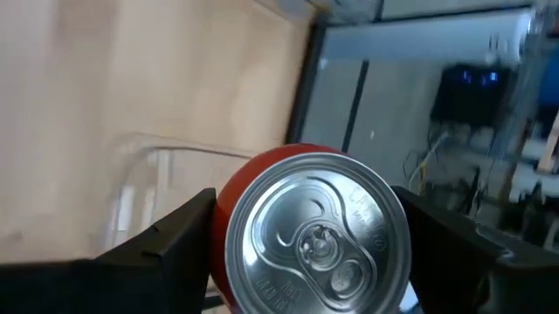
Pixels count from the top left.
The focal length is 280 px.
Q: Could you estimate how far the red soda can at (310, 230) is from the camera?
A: ~8 cm
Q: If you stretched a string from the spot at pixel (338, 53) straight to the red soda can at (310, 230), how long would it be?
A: ~139 cm
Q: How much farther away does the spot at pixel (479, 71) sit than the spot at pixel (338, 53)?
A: ~91 cm
